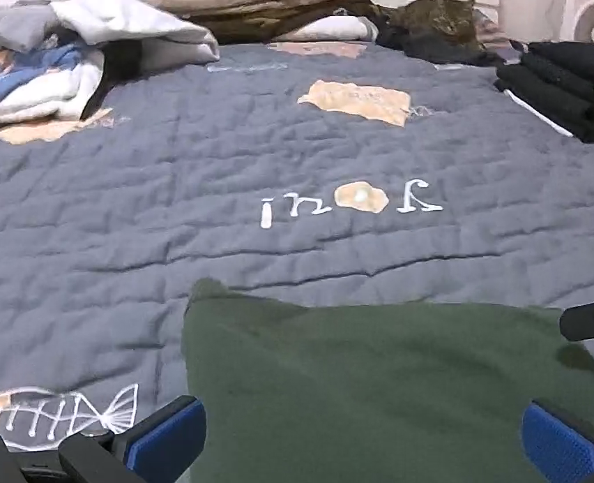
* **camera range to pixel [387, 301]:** 0.41 m
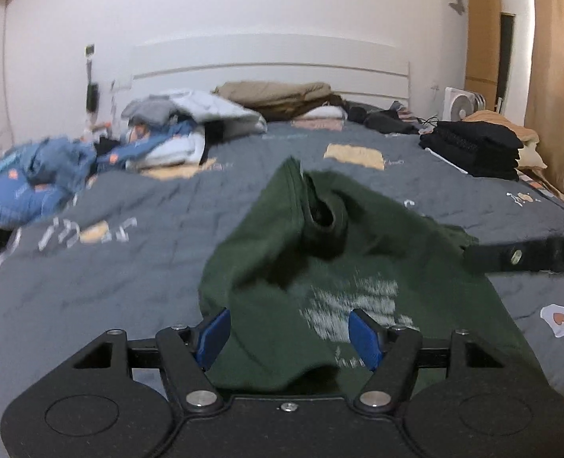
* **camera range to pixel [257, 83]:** 1.36 m
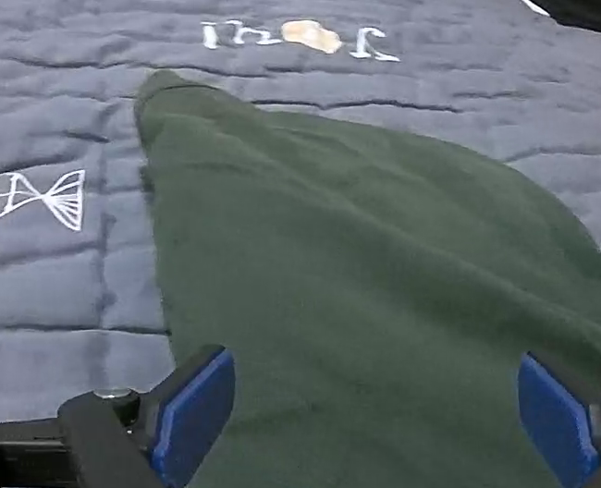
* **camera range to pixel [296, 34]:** 0.62 m
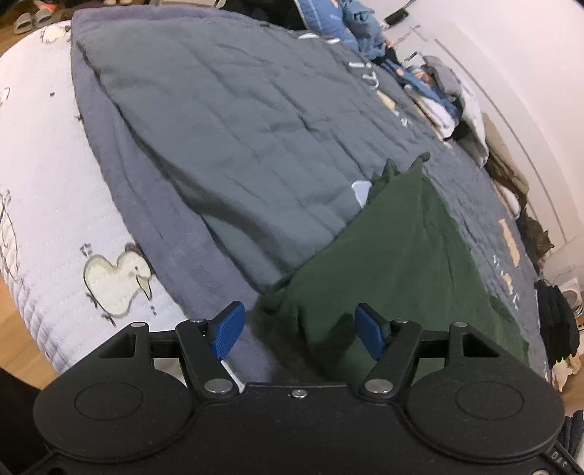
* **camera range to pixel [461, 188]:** 0.59 m
